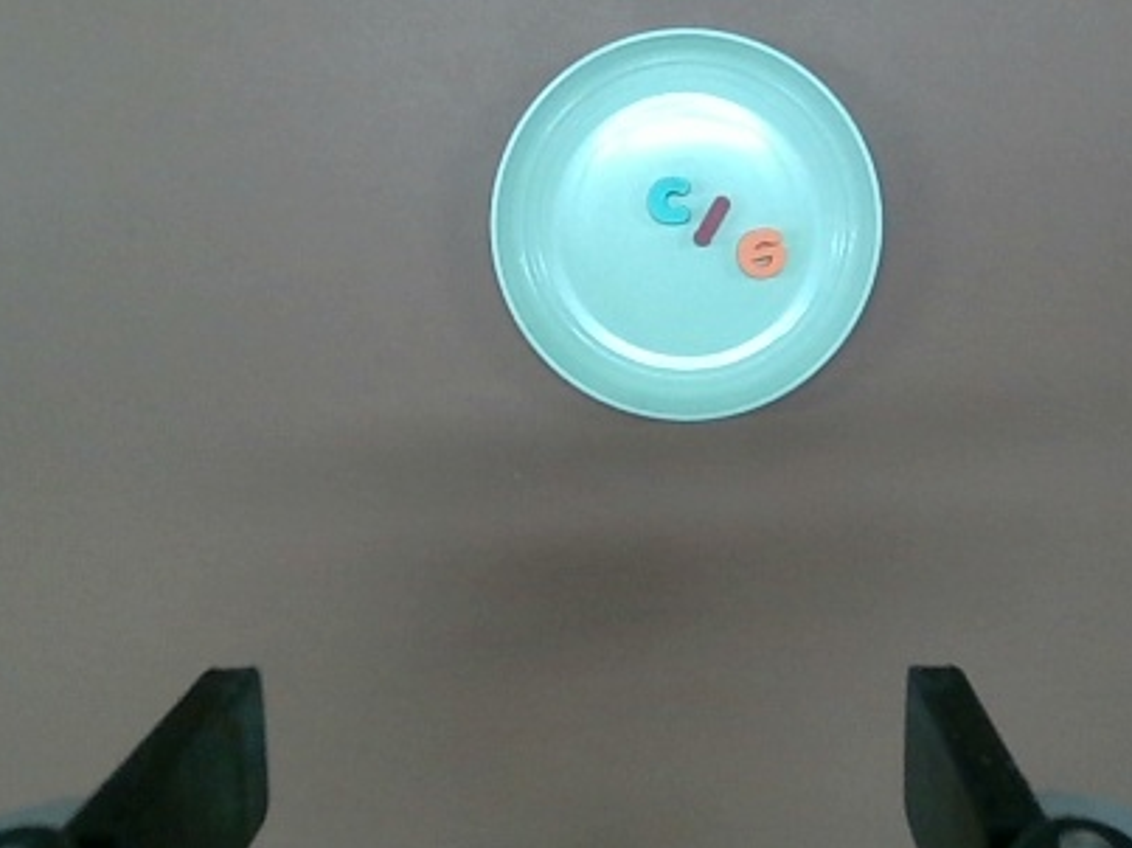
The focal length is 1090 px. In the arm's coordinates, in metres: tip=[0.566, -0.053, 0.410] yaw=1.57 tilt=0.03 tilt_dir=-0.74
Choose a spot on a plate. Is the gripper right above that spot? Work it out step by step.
Plate: at (683, 189)
Spot straight below the gripper: (653, 314)
Gap right in the picture: about 0.018 m
Gap up in the picture: about 0.065 m
Picture right, in the arm's axes = (cos(yaw), sin(yaw)) = (cos(1.57), sin(1.57)) = (0.001, 1.000)
Picture up, in the arm's axes = (-sin(yaw), cos(yaw)) = (-1.000, 0.001)
Move = gap right * picture right + gap up * picture up = 0.018 * (0.001, 1.000) + 0.065 * (-1.000, 0.001) = (-0.065, 0.018) m
Target = tip + move = (0.566, -0.053) + (-0.065, 0.018) = (0.501, -0.035) m
Length of the move = sqrt((-0.065)^2 + 0.018^2) = 0.067 m
Lined up (within 0.02 m)? 0.067 >= 0.02, so no
